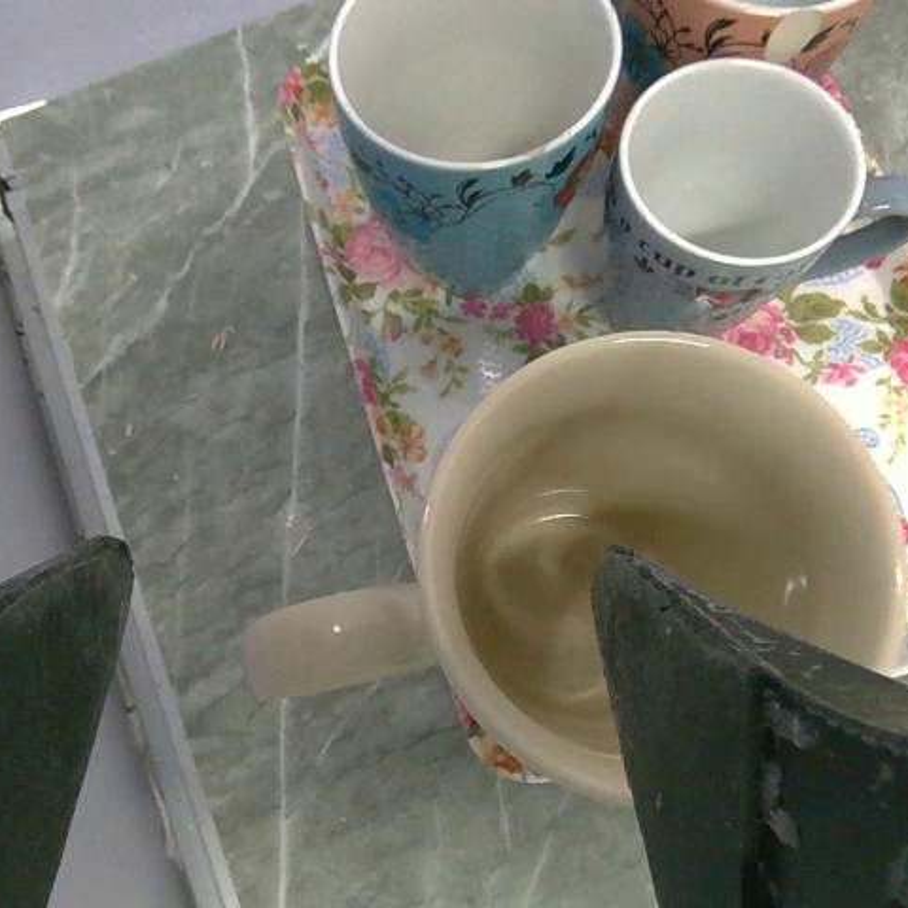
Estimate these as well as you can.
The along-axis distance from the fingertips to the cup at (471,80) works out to 173 millimeters.
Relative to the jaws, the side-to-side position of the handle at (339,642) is 5 millimeters to the left.
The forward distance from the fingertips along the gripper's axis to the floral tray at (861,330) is 153 millimeters.
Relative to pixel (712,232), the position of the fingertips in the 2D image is lower.
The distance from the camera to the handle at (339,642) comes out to 175 millimeters.
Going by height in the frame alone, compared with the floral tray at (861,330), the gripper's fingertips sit lower.
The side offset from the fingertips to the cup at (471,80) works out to 30 millimeters to the right.
